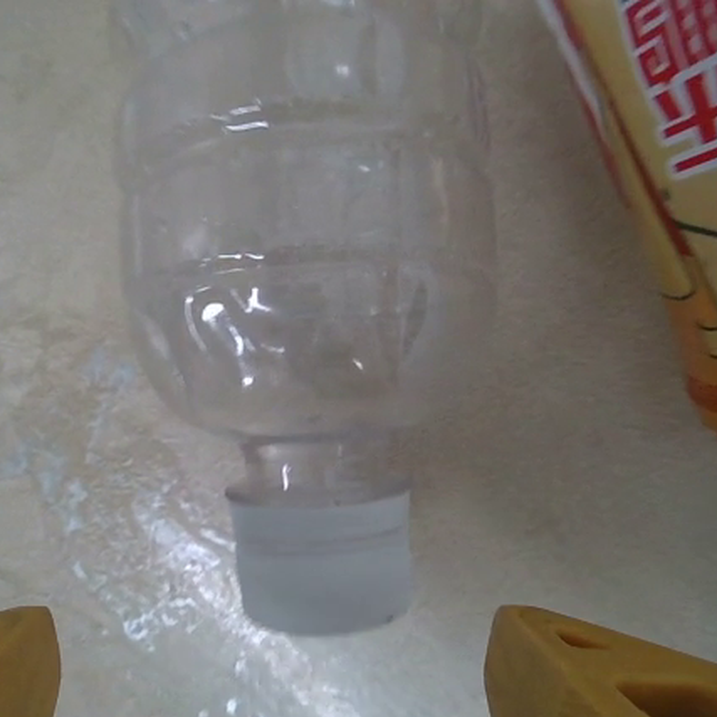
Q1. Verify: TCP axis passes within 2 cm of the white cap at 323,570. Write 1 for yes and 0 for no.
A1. 1

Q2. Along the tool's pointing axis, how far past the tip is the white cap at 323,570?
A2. Estimated 0.4 in.

